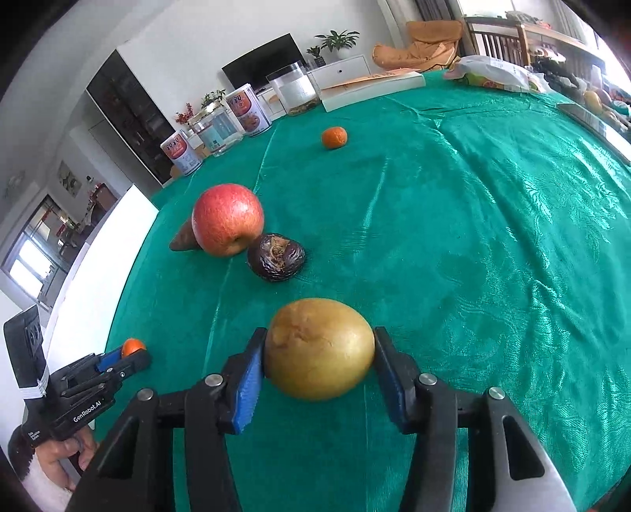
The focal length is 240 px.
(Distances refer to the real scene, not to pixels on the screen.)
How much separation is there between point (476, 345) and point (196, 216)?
0.221m

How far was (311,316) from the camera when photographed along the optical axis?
10.1 cm

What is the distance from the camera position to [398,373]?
81mm

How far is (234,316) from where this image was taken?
18.1 centimetres

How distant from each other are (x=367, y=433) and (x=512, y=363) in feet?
0.268

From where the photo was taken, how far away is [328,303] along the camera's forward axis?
4.27 inches

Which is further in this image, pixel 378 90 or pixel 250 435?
pixel 378 90

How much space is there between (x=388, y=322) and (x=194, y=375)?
152mm

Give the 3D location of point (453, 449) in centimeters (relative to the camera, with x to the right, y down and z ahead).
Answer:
(3.5, 4.7, 4.3)

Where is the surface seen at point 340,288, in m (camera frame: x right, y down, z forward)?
(0.014, 0.011, 0.157)

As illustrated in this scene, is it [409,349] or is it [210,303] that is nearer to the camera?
[409,349]

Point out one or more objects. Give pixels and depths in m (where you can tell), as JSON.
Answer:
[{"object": "yellow pear", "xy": [319, 348], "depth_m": 0.092}, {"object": "red apple", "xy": [227, 220], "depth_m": 0.181}, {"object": "small tangerine", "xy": [334, 137], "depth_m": 0.263}, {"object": "snack bag", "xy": [493, 75]}, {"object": "dark wrinkled fruit", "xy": [276, 256], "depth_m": 0.168}, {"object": "white book", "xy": [370, 88], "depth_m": 0.348}]

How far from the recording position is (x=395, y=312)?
13.2 centimetres

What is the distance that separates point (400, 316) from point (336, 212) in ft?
0.359

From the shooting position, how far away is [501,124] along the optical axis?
0.187 m

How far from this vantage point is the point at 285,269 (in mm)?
169

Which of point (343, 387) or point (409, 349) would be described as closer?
point (343, 387)

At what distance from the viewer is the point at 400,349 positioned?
0.119 meters
